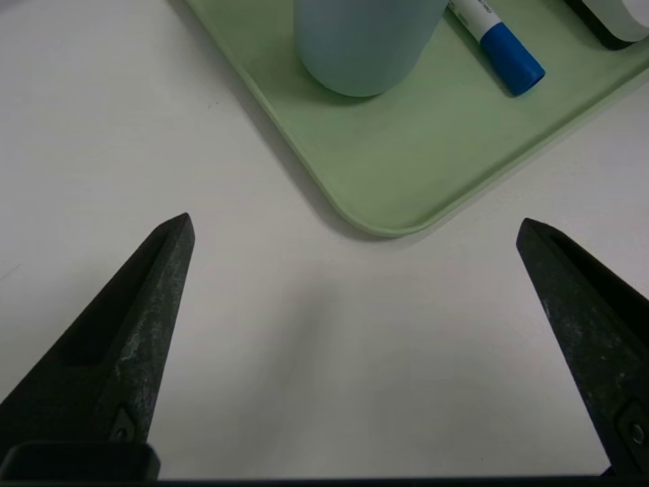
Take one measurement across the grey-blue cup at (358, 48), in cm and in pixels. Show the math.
Actual span ≈ 6.2 cm
Endpoints: (297, 48), (422, 48)
Span in pixels = 422 - 297 = 125 px
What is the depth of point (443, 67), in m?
0.25
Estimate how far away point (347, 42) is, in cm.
18.9
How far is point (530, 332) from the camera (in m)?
0.21
